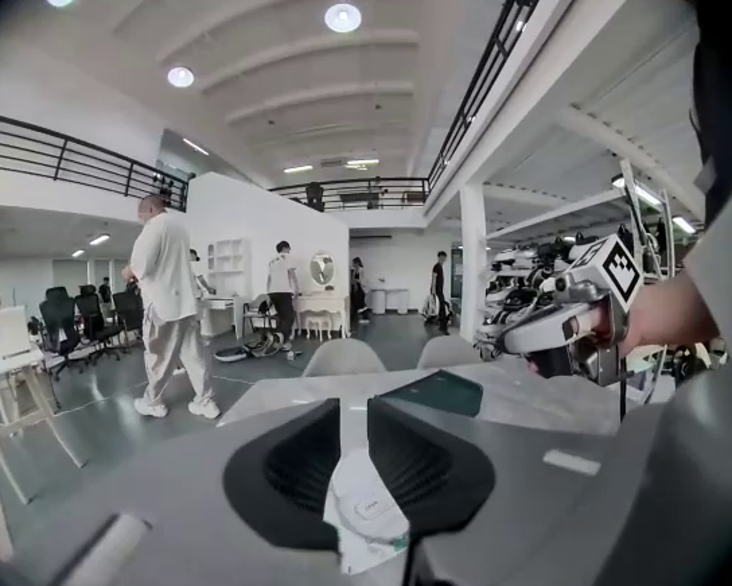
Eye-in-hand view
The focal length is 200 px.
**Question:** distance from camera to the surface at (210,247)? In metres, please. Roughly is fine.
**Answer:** 3.62 metres

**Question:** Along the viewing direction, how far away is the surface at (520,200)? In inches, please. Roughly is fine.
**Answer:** 116 inches

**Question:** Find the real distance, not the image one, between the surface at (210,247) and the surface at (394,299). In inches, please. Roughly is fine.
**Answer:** 201 inches

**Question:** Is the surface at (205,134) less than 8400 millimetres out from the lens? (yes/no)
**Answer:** yes

